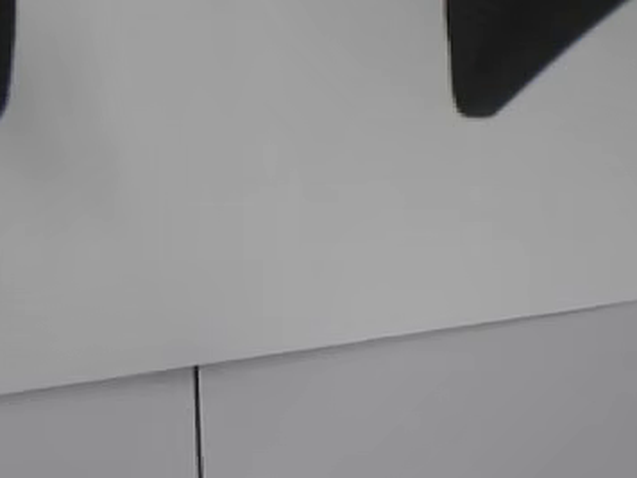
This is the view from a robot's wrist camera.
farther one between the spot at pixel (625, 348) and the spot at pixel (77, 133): The spot at pixel (625, 348).
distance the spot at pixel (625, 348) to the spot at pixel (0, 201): 425 millimetres.
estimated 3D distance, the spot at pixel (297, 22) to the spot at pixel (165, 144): 99 millimetres.
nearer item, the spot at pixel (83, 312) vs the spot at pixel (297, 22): The spot at pixel (297, 22).
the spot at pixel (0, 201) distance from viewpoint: 488 millimetres.
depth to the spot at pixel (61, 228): 511 millimetres.
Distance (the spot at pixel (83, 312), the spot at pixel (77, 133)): 158 millimetres.
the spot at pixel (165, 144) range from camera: 475 millimetres.
